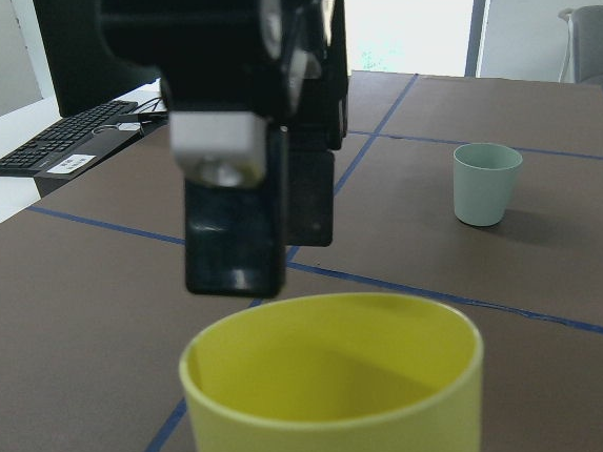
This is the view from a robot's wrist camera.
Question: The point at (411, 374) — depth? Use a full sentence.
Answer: The point at (411, 374) appears at a camera distance of 17.3cm.

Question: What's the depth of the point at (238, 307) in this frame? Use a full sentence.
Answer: In camera coordinates, the point at (238, 307) has a depth of 52.4cm.

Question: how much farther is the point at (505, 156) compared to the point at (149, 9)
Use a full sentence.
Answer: Measured from the camera, the point at (505, 156) sits behind the point at (149, 9) by 48.4cm.

